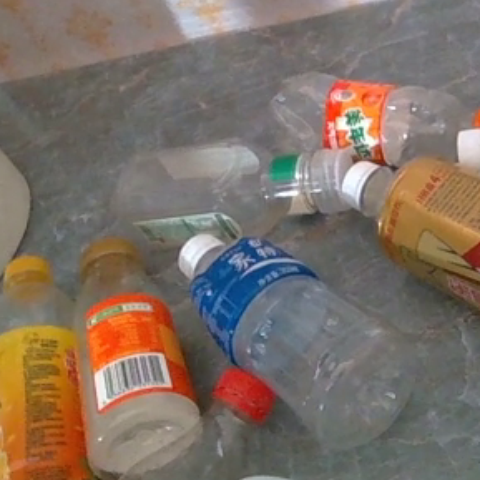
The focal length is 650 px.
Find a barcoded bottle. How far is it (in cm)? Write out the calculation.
Position in the image: (137, 394)
Opposite edges: (81, 362), (182, 351)
Apparent span = sqrt((182 - 81)^2 + (362 - 351)^2) = 102 px
Actual span ≈ 5.3 cm
Distance from the camera = focal length * actual span / apparent span = 650 * 5.3 / 102 = 33.8 cm
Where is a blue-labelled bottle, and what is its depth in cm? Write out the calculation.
Position in the image: (329, 359)
Opposite edges: (252, 373), (329, 289)
Apparent span = sqrt((329 - 252)^2 + (373 - 289)^2) = 114 px
Actual span ≈ 5.6 cm
Distance from the camera = focal length * actual span / apparent span = 650 * 5.6 / 114 = 31.9 cm
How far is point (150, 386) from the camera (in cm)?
32.5
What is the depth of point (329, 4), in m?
0.61
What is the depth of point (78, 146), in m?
0.60
